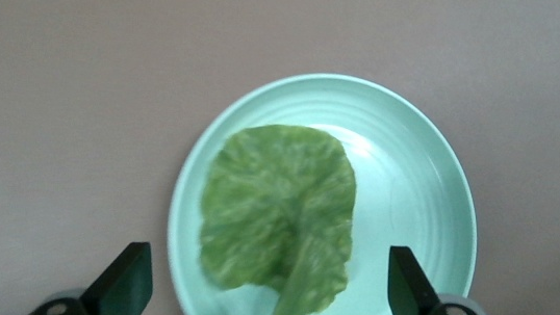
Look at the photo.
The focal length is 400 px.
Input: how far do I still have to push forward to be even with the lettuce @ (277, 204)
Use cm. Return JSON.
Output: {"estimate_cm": 9.2}
